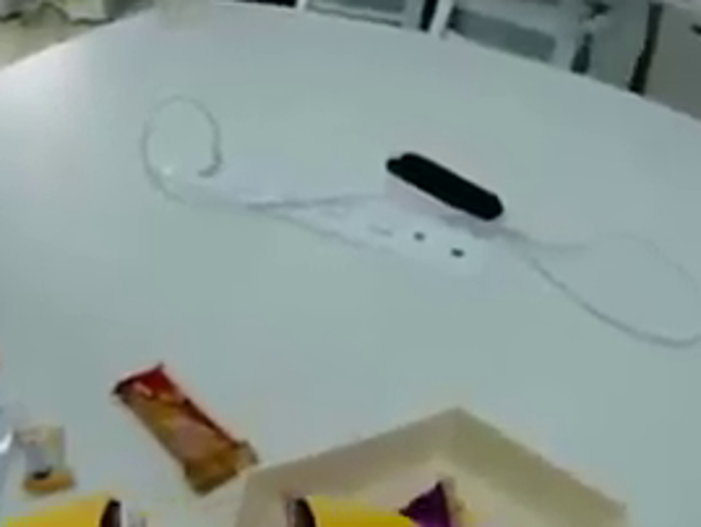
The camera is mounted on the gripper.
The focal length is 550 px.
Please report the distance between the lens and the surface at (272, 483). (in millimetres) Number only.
240
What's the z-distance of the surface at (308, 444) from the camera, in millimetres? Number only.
289
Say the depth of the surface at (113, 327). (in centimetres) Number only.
33.2
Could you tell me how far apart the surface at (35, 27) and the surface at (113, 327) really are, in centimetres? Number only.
424.2
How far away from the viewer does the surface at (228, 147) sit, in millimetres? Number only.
530
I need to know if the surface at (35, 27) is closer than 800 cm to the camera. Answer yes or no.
yes
